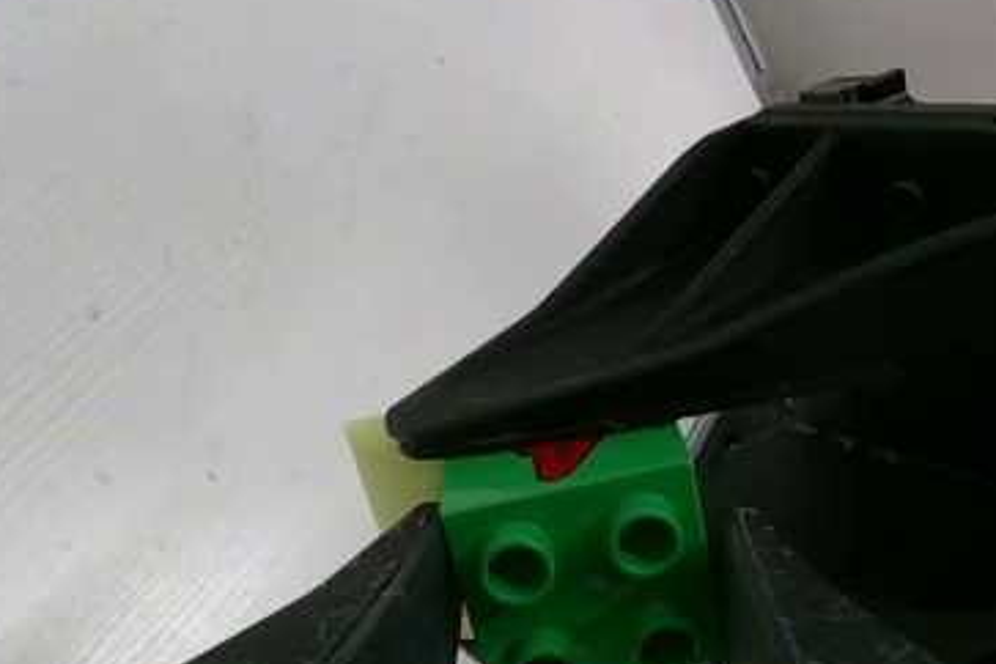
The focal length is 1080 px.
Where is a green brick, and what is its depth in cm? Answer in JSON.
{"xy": [580, 577], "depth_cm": 13.5}
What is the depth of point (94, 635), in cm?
32.0
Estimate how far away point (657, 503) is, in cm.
13.2
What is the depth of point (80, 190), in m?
0.331
